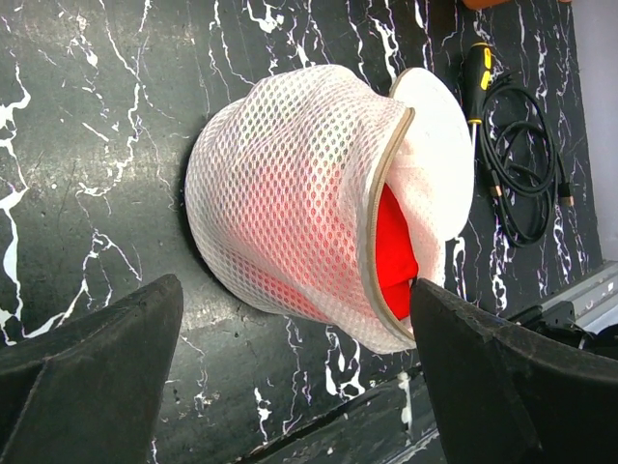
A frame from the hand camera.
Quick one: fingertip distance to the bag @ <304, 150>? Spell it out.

nine centimetres

